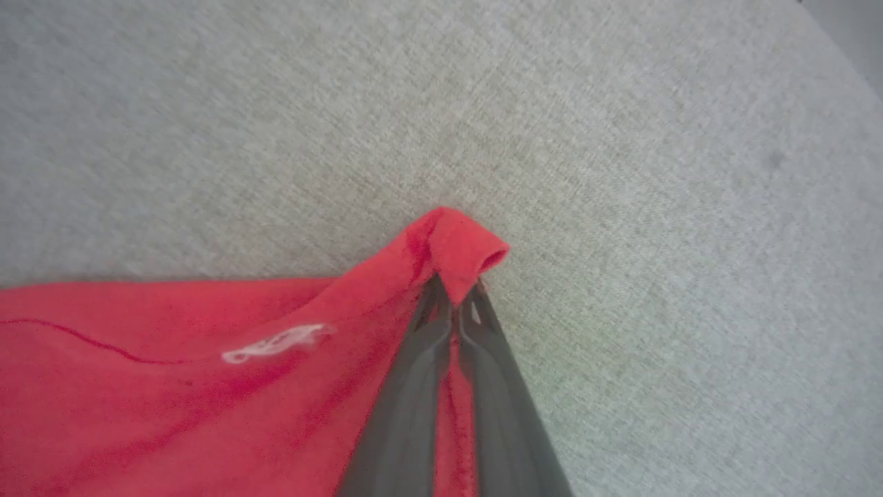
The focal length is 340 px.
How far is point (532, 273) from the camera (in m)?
0.115
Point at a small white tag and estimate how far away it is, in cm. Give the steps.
Position in the image: (276, 341)
Endpoints: (223, 358), (331, 327)
Size in the image = sqrt((331 - 223)^2 + (358 - 327)^2) = 112 px
True size: about 3.1 cm
Depth = focal length * true size / size in the image = 340 * 3.1 / 112 = 9.4 cm
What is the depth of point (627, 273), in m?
0.121
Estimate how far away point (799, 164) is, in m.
0.133
